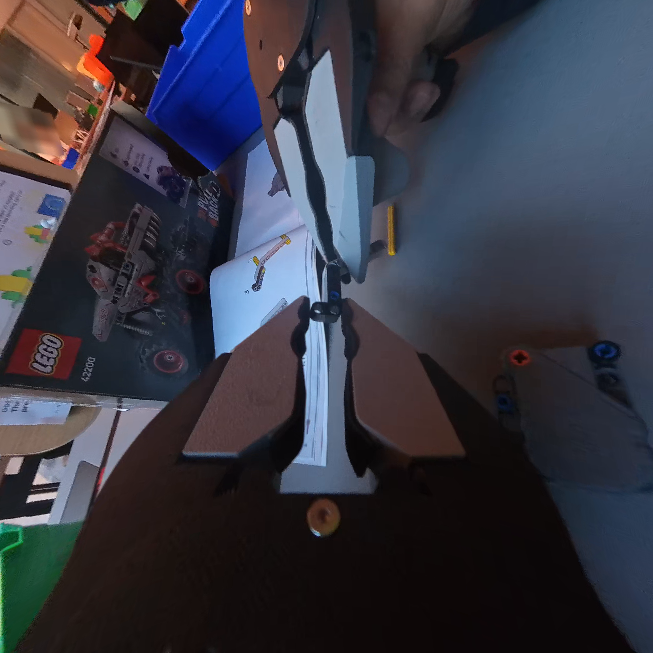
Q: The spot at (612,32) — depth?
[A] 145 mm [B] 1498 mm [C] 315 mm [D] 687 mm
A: A
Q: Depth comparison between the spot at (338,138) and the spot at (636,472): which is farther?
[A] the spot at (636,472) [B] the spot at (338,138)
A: B
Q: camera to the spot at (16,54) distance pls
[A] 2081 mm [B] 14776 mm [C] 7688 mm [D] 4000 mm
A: D
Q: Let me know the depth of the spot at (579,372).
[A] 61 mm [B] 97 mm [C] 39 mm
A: B
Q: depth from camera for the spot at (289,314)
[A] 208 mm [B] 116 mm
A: B
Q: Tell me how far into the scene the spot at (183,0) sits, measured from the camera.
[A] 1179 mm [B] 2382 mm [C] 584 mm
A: B
